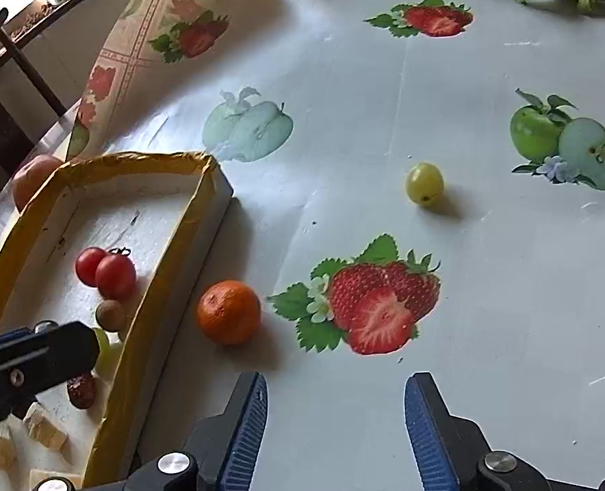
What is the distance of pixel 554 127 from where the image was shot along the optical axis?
9.66 inches

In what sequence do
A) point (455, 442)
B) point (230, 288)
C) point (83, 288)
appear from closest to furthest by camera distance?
point (455, 442)
point (230, 288)
point (83, 288)

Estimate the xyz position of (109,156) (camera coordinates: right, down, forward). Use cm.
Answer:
(-16.4, -7.7, 32.7)

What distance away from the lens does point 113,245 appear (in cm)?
31.9

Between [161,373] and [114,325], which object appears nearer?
[161,373]

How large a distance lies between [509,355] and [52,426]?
0.271 metres

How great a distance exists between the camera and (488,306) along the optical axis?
0.201 meters

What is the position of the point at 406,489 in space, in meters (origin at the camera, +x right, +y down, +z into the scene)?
(0.045, 0.107, 0.159)

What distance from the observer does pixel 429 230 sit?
0.789ft

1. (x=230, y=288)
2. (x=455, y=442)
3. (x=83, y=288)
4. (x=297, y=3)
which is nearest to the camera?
(x=455, y=442)

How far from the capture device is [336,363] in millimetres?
209

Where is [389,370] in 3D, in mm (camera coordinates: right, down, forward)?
(43, 61, 198)

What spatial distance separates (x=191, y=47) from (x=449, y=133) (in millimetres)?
308

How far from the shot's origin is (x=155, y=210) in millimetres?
325

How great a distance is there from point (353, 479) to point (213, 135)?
0.961 ft

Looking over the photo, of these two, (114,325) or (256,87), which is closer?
(114,325)

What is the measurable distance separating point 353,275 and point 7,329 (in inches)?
11.24

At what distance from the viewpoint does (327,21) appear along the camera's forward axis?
14.33 inches

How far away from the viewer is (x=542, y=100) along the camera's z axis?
258 mm

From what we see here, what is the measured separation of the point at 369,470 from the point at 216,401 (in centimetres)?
9.2

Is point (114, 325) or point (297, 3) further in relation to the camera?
point (297, 3)

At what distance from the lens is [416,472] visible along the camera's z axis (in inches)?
6.39

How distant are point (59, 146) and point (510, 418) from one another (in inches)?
27.03
